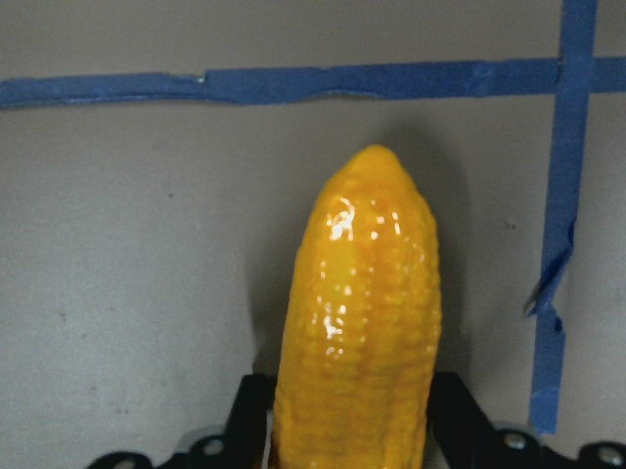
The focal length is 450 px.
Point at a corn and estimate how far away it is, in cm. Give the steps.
Location: (358, 323)
Opposite edges: (288, 301), (441, 322)
Span in pixels = √((441 - 288)² + (322 - 301)²) = 154 px
Physical span ≈ 3.9 cm
Depth = focal length × physical span / span in pixels = 450 × 3.9 / 154 = 11.4 cm
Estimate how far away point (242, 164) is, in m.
0.133
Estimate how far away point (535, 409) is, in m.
0.155
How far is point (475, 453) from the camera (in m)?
0.114
